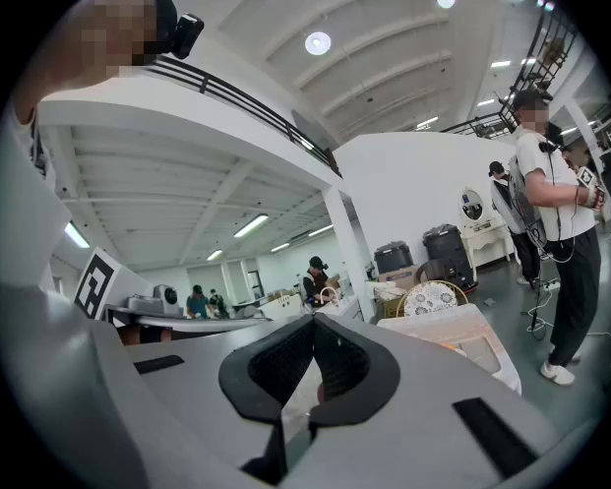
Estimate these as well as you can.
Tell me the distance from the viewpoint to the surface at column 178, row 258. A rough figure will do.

It's 413 cm away.

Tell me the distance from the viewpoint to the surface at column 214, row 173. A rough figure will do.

It's 170 cm away.

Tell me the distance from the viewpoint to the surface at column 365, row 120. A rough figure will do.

It's 458 cm away.

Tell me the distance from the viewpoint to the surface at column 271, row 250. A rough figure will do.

It's 546 cm away.

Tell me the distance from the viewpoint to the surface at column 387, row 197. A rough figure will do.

It's 274 cm away.

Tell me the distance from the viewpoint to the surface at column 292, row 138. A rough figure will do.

It's 219 cm away.

